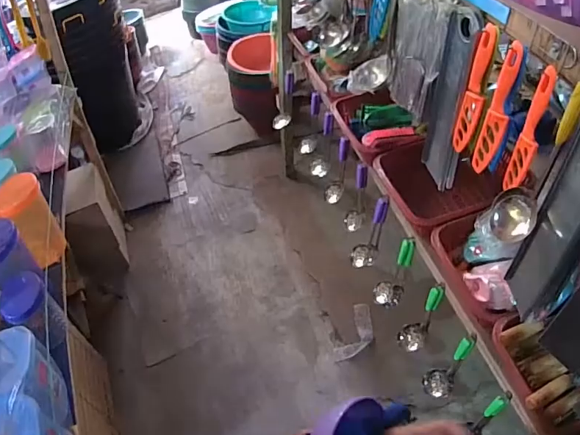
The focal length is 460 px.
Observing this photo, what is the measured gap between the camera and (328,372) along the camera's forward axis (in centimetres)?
142.4

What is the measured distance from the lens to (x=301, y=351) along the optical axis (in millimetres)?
1491

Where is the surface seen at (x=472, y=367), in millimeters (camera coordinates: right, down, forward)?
(598, 499, 1357)

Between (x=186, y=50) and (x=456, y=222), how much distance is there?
8.223 ft

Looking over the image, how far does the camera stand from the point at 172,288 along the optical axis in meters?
1.70

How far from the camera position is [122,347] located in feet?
4.96

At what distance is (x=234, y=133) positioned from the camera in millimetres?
2209

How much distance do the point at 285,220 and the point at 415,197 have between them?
0.95 metres

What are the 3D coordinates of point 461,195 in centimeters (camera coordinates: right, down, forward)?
(40.7, -5.7, 102.9)

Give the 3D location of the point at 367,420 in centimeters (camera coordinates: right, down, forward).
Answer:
(6.1, 17.0, 35.0)

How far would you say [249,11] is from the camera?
2442 millimetres

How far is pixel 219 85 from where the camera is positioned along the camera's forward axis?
255.7 cm

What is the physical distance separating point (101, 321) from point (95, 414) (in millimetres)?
439

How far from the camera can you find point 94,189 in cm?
158.1

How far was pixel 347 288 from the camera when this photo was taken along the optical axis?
5.441 ft
